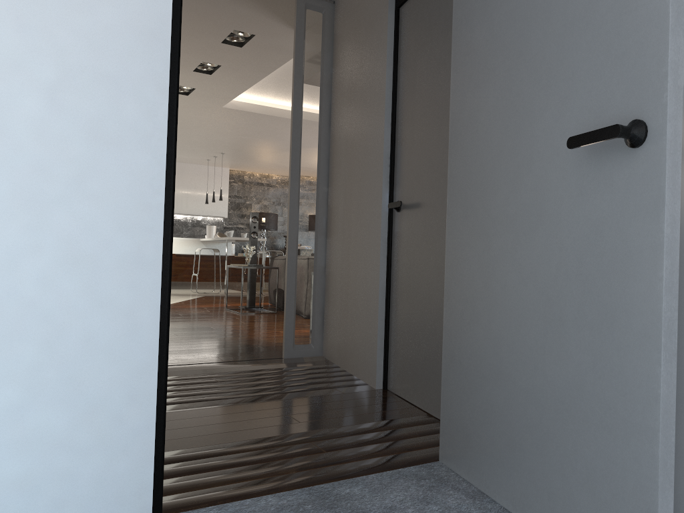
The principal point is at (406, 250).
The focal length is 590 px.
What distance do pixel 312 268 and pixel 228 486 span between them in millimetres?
2431

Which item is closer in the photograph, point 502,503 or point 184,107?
point 502,503

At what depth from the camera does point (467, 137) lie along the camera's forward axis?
1.91 m

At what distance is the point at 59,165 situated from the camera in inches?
52.9

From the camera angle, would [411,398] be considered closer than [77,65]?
No

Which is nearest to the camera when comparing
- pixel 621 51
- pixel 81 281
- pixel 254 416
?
pixel 621 51

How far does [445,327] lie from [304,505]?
715 millimetres

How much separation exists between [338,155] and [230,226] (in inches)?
365

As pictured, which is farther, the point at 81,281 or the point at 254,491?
the point at 254,491

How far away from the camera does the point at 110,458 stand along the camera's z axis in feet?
4.60

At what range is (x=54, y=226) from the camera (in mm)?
1339

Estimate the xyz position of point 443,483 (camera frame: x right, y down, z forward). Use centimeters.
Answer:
(11, 72, 181)

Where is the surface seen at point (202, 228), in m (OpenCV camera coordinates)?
(-4.24, -0.46, 12.22)

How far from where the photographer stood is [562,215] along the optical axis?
1.45 m

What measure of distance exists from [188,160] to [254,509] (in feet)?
35.5

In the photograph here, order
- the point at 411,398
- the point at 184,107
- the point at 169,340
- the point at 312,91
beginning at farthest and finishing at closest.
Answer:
the point at 184,107, the point at 169,340, the point at 312,91, the point at 411,398

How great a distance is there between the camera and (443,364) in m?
2.00

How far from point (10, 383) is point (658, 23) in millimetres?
1580

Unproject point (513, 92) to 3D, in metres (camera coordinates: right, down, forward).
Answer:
(0.30, -0.45, 1.67)

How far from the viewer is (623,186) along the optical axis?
1.27 meters

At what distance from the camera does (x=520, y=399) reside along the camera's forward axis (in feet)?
5.20

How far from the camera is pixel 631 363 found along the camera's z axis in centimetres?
123

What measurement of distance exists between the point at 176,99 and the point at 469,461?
1.34m
